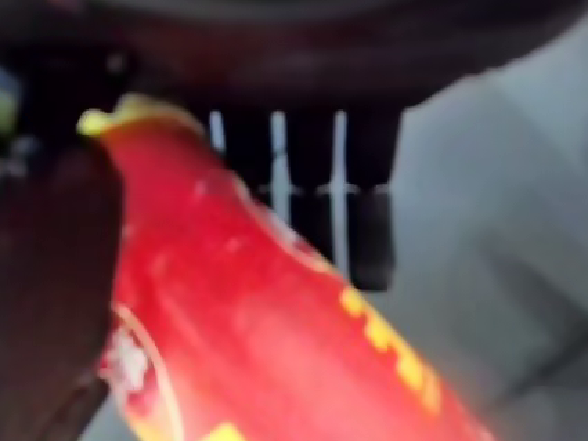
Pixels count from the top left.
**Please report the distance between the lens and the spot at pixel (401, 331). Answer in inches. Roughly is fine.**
Around 11in

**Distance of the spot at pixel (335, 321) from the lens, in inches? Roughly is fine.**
Around 4in

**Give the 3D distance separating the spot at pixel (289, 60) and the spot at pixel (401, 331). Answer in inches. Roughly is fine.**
Around 10in

